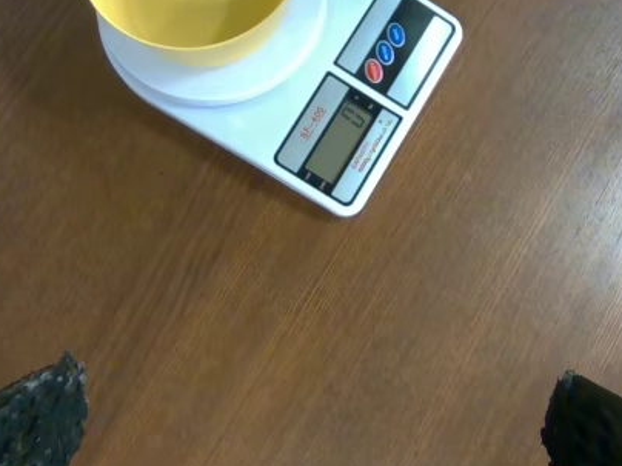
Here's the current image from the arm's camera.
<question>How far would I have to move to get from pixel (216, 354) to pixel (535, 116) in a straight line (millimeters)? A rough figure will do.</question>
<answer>259 mm</answer>
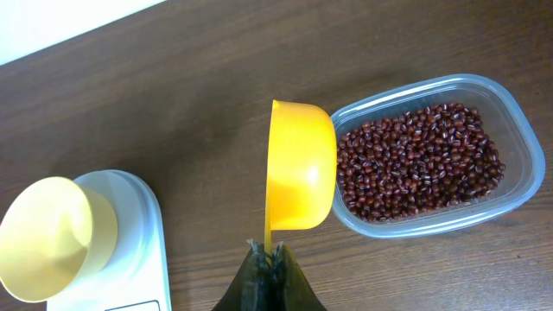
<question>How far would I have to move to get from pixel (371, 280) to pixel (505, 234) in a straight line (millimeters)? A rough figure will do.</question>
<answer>130 mm</answer>
